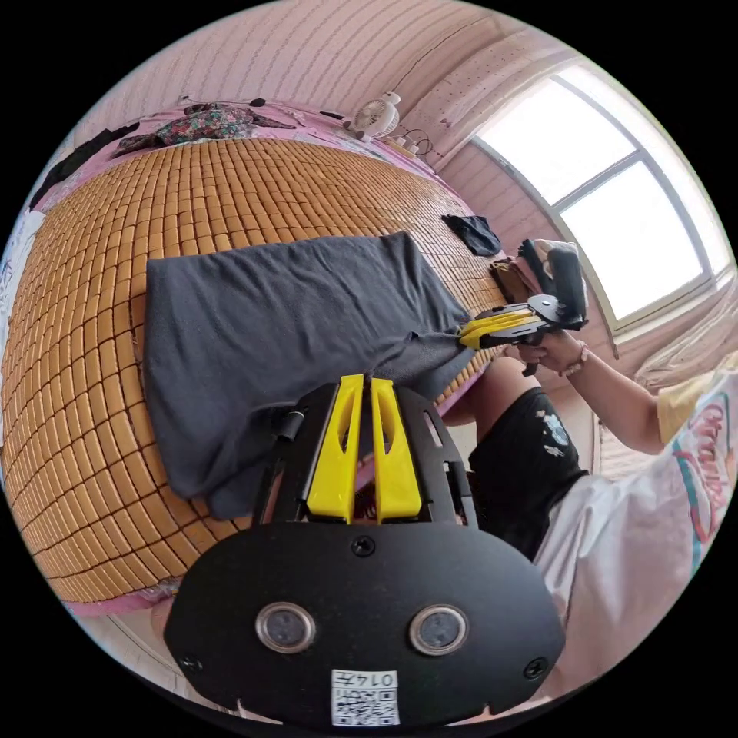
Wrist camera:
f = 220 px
Point (x=493, y=244) is farther from the camera than point (x=551, y=460) by 15 inches.
Measured from the camera, point (x=560, y=459) is 10 inches away.
The vector from point (x=551, y=483) to point (x=493, y=244) has a length of 31 inches.
